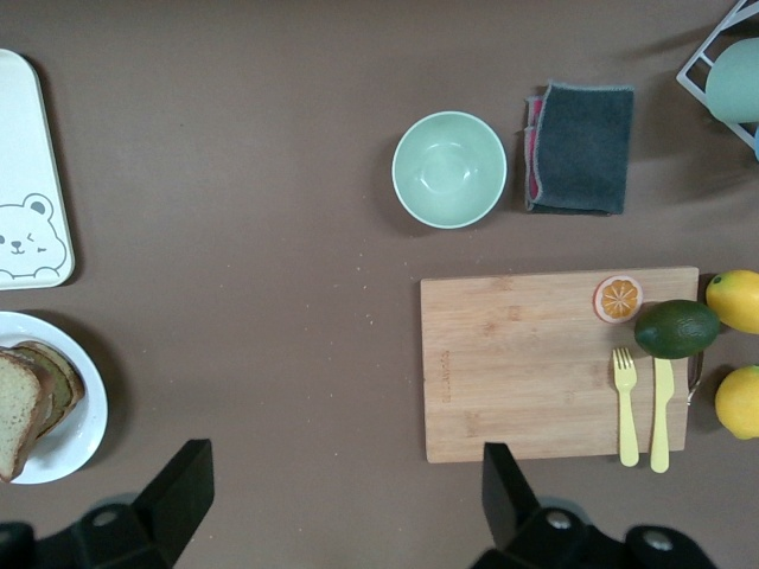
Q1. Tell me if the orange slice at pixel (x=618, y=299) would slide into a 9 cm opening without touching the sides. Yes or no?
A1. Yes.

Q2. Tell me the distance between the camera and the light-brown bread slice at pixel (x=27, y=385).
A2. 51.9 cm.

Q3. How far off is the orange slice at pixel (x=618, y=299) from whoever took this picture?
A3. 54.1 cm.

